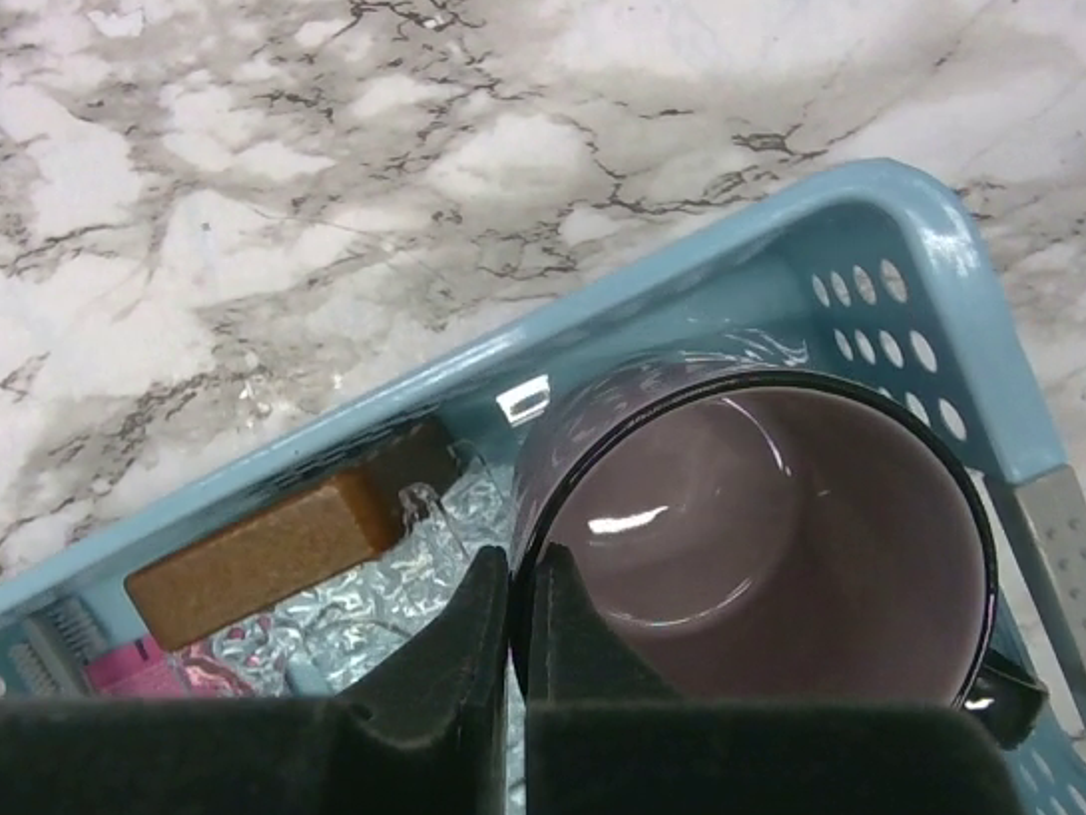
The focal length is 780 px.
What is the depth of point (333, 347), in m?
0.230
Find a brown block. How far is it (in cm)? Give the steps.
Pixel: (333, 527)
Edge pixels: (280, 500), (322, 580)
Span in the image = sqrt((322 - 280)**2 + (580 - 500)**2) = 90 px
Physical span ~ 1.8 cm
Distance = focal length * physical span / span in the image = 780 * 1.8 / 90 = 15.6 cm
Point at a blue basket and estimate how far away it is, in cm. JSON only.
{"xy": [861, 260], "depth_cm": 15.5}
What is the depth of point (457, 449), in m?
0.227
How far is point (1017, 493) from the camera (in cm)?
13.9
